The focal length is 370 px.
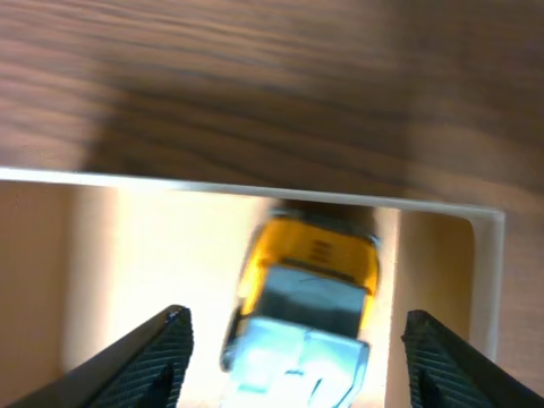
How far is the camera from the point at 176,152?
0.207 metres

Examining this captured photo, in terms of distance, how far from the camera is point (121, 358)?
7.1 centimetres

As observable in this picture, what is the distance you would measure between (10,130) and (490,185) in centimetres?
26.9

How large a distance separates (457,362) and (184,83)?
0.189 metres

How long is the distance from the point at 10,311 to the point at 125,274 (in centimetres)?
5.3

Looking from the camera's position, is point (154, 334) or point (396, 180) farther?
point (396, 180)

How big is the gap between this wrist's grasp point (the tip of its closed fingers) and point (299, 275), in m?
0.040

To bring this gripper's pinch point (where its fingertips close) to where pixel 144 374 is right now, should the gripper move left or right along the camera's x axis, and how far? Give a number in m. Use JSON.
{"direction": "left", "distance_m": 0.030}

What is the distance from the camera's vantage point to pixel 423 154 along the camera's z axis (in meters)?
0.196

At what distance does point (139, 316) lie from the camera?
0.682 feet

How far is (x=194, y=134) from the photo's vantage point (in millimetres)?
206

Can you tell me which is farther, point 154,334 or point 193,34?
point 193,34

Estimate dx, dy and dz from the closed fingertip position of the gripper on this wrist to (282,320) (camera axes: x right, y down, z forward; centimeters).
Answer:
(-0.2, 0.6, 3.4)

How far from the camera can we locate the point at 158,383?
78 mm

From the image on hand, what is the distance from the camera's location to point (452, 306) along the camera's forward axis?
0.194 m

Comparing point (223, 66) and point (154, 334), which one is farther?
point (223, 66)

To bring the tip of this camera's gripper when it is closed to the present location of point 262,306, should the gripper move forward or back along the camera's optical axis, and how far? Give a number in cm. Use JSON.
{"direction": "forward", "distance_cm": 3.7}

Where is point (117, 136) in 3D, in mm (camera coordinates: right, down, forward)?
(-86, -38, 210)

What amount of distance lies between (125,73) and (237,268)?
4.92 inches

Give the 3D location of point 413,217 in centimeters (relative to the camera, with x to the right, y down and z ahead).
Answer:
(7.7, 0.7, 19.7)

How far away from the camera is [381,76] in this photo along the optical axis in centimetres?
19.7

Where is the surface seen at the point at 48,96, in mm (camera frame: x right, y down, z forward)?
(-125, -60, 213)

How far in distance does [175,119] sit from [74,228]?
83mm

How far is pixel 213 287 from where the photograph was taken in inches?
8.05
